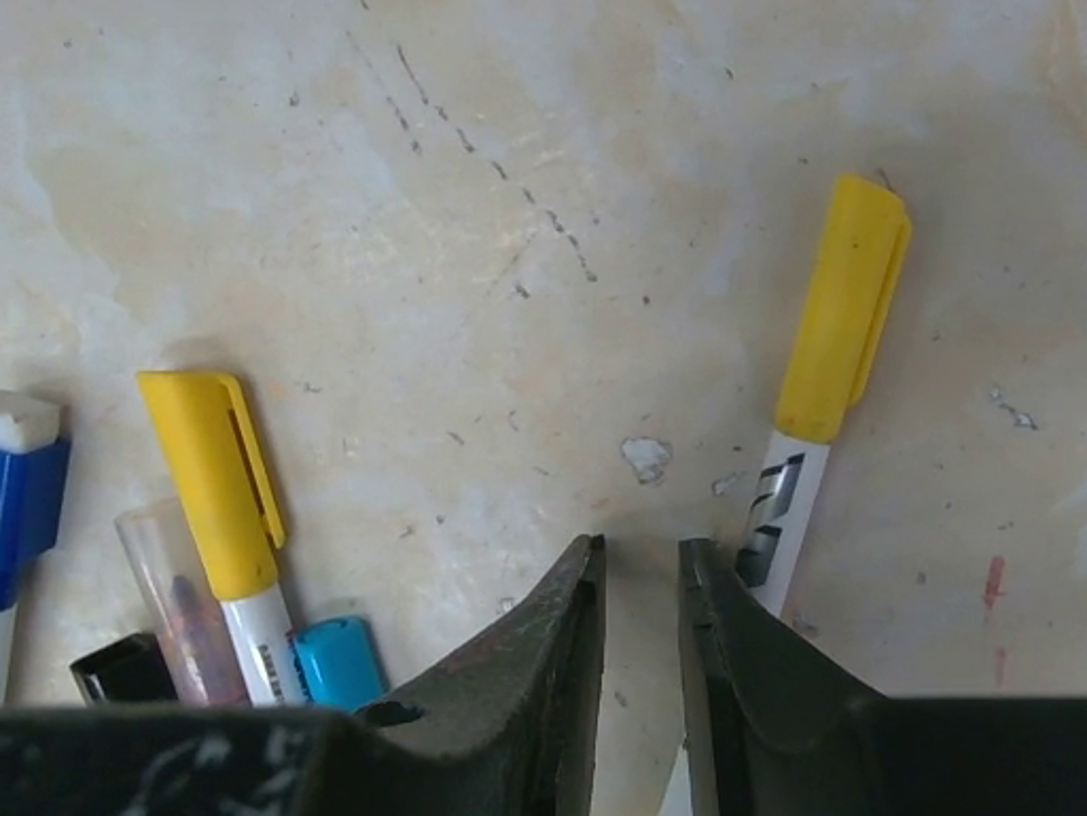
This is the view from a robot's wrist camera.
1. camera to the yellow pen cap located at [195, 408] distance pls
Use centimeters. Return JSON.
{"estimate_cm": 13.9}
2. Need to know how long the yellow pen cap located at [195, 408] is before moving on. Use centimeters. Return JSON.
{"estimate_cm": 4.0}
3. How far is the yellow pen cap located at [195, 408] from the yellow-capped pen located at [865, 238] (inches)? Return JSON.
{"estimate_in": 4.5}
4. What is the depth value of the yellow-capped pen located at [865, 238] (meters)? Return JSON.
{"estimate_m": 0.129}
